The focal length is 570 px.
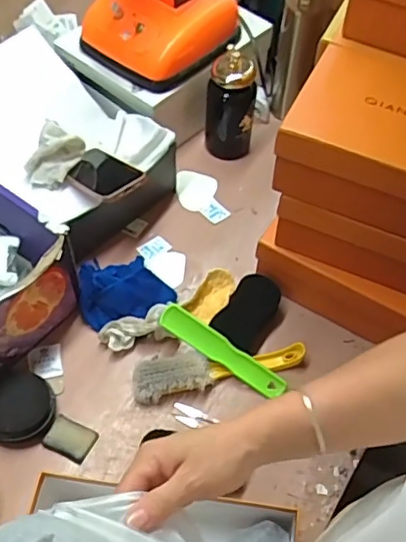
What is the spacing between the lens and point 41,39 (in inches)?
38.52

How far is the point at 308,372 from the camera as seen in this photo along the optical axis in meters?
0.768

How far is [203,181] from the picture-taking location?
0.979 m

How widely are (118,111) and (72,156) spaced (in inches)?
4.35

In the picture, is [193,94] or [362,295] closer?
[362,295]

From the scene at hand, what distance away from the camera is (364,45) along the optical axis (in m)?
0.755

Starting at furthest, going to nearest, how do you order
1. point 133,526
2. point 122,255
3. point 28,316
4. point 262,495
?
point 122,255 → point 28,316 → point 262,495 → point 133,526

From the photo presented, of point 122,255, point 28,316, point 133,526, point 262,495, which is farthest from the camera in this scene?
point 122,255

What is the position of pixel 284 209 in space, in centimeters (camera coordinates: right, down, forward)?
(10.3, -7.3, 74.1)

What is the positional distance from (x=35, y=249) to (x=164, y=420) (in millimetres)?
293

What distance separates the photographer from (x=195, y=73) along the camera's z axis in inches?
38.27

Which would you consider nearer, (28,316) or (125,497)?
(125,497)

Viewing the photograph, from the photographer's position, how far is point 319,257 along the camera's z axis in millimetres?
768

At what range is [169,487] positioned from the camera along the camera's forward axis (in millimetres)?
383

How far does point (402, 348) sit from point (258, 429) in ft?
0.446

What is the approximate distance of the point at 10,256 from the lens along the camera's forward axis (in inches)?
30.88

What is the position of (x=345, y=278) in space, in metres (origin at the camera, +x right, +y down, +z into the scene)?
(0.190, 0.011, 0.768)

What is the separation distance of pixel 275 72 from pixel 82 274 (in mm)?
574

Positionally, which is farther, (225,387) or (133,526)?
(225,387)

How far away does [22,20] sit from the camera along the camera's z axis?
1051 millimetres

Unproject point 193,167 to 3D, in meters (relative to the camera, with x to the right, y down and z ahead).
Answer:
(-0.015, -0.168, 1.017)

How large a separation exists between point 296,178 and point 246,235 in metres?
0.235

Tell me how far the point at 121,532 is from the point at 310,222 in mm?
478
